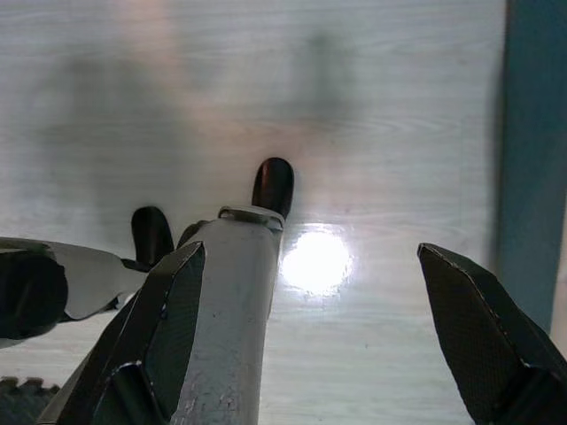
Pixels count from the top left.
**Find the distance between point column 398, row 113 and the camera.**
Approx. 60.0 centimeters.

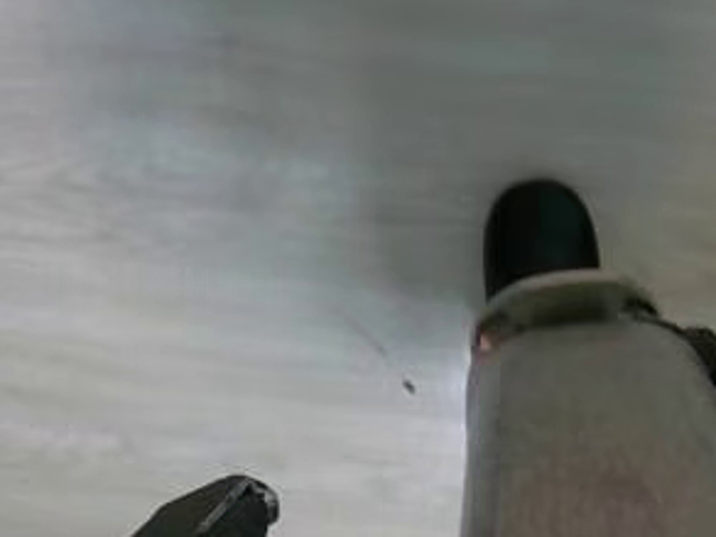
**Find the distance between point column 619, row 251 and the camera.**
Approx. 61.2 centimeters.

